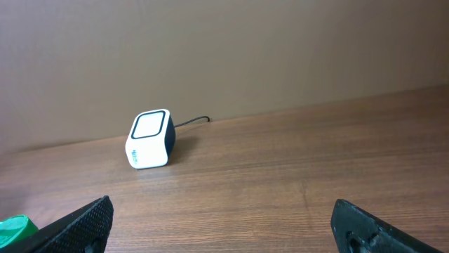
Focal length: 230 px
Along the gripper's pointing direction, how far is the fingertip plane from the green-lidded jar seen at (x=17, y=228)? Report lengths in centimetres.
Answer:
13.1 cm
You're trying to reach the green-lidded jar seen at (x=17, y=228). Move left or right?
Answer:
left
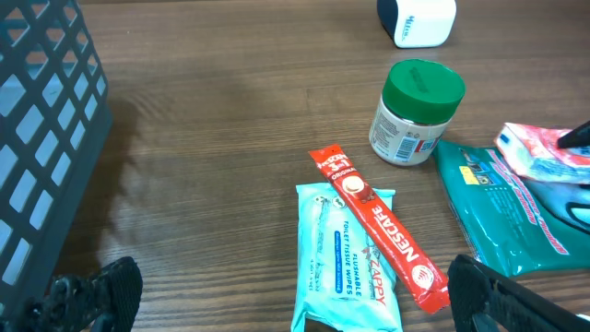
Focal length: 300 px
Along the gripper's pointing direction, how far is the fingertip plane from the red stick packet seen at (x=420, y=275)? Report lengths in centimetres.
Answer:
7.7 cm
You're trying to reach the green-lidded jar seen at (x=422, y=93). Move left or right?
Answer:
right
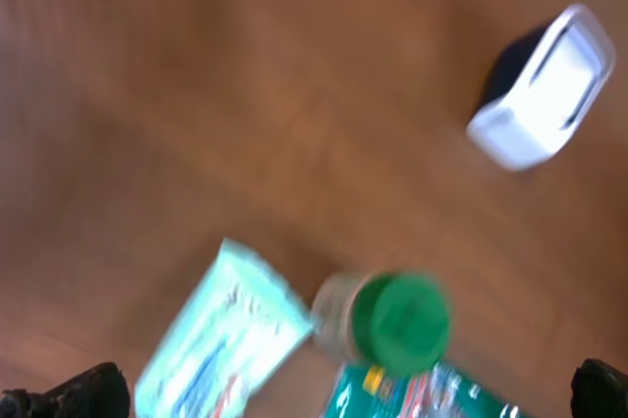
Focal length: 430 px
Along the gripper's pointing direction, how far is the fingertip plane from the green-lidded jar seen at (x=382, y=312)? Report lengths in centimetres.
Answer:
14.3 cm
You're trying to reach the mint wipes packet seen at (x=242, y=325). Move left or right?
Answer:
left
